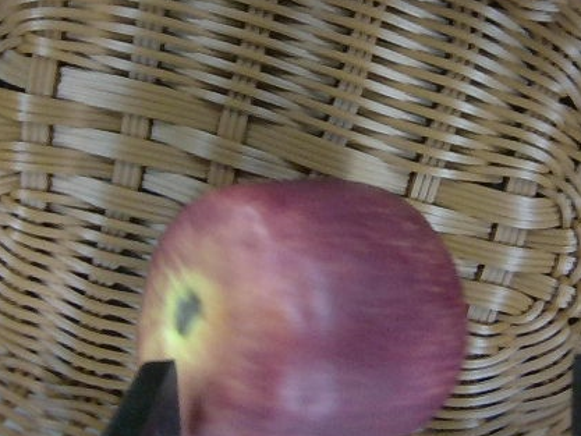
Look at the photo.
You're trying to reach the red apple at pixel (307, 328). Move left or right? I'm going with left.
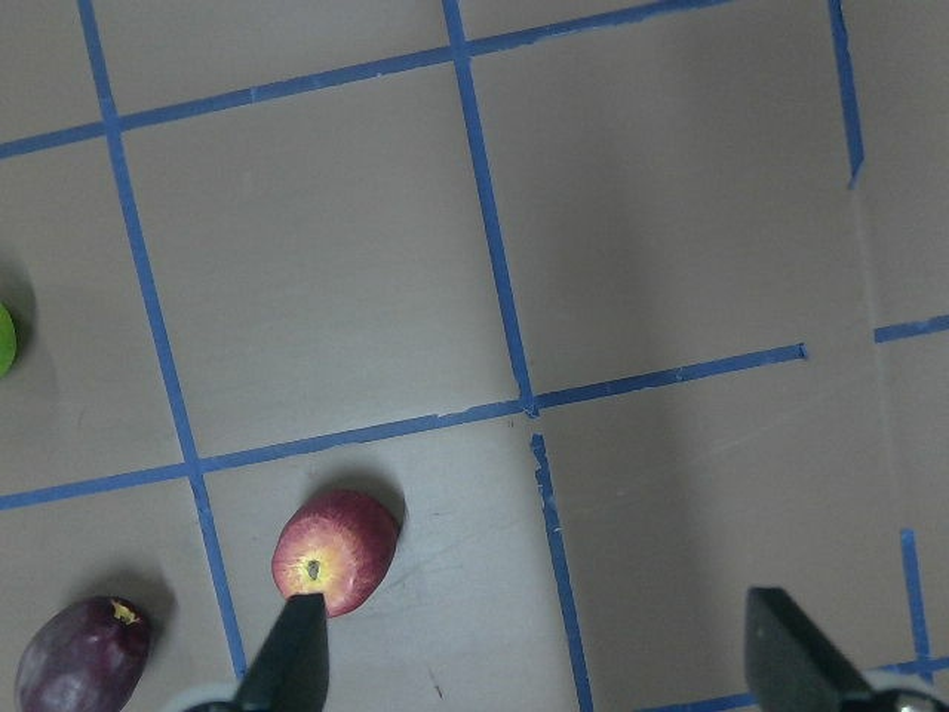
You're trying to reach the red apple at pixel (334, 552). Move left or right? I'm going with left.
